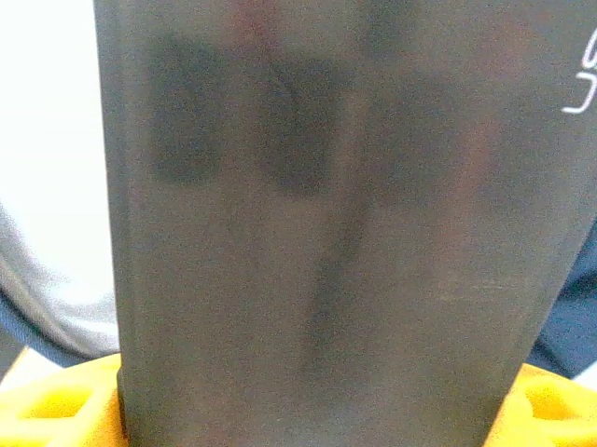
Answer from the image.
Work out how far pixel [27, 387] is from the camera's viewpoint. In cm, please. Answer in JSON. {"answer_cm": 6.5}
What's the distance to pixel [345, 330] from the camera position? In cm, please. Answer in JSON. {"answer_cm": 5.7}
Looking at this photo, what's the depth of pixel [190, 161]? In cm, please. Answer in JSON. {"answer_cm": 4.8}
In this picture, how far from the camera is pixel [218, 405]? In cm, please. Answer in JSON. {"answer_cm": 6.1}
please estimate depth for pixel [168, 287]
In cm, please. Answer in JSON. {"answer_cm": 5.4}
Need depth of pixel [534, 86] from the camera. In cm, please. Answer in JSON. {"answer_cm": 4.5}
Quick sanity check: pixel [268, 142] more than 10 centimeters out from the camera? Answer in JSON. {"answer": false}
